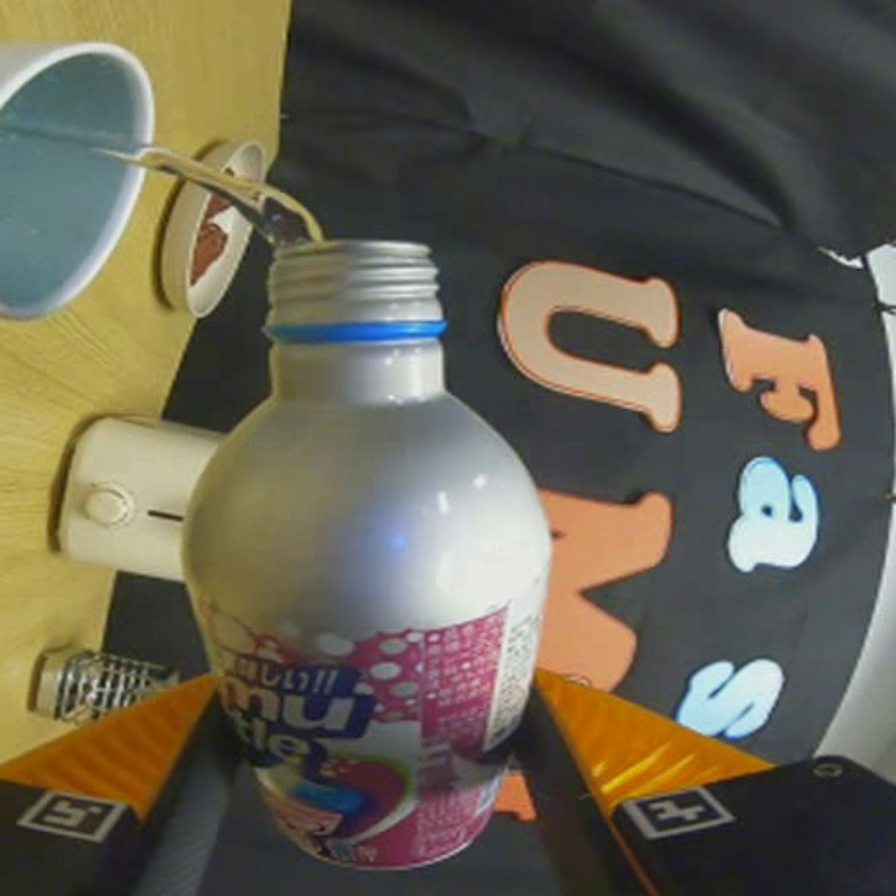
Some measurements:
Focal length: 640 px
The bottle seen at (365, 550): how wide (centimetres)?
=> That'd be about 6 cm.
